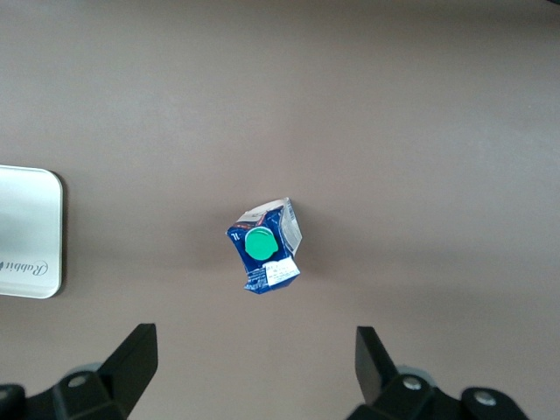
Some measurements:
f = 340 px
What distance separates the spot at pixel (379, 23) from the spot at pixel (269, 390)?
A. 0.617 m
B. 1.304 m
A. 0.617 m
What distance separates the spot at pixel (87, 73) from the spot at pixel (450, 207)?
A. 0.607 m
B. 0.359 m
A. 0.607 m
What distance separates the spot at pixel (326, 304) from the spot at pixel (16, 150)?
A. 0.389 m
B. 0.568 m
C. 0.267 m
B. 0.568 m
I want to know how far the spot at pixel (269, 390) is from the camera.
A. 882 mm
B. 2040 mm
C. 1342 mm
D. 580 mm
D. 580 mm
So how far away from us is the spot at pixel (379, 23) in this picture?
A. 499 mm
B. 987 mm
A. 499 mm
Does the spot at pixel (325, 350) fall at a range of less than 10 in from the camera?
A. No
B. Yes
A. No
